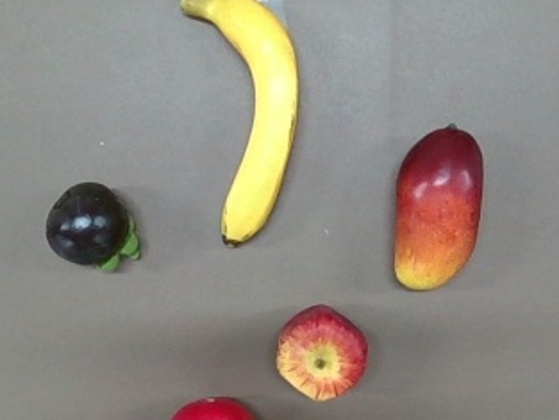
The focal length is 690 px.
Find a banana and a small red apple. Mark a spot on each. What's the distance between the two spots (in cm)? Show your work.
Banana: at (252, 29), depth ≈ 49.6 cm
Small red apple: at (320, 354), depth ≈ 50.8 cm
Offset in the image plane ≈ 24.0 cm
Depth offset = 50.8 - 49.6 = 1.2 cm
Straight-line distance = √(offset in the image plane² + depth offset²) = √(24.0² + 1.2²) = 24.0 cm
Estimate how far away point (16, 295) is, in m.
0.566
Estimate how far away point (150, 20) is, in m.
0.530
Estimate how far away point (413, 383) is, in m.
0.571
